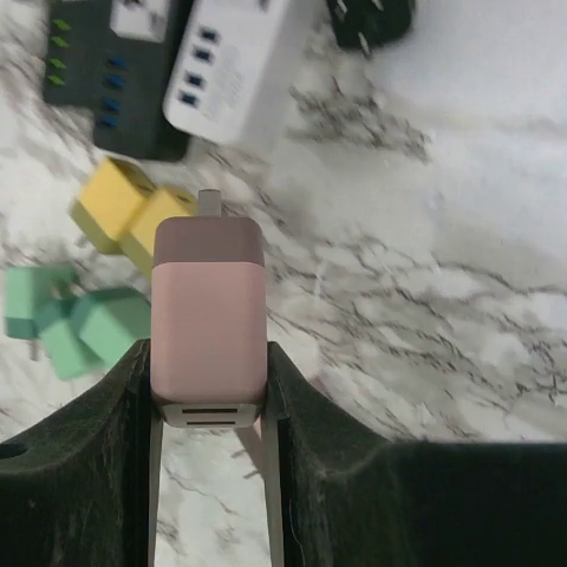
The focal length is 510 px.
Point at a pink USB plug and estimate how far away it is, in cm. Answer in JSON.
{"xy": [208, 284], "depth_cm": 11.4}
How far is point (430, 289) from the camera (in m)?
0.232
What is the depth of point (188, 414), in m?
0.119
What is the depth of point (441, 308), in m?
0.231
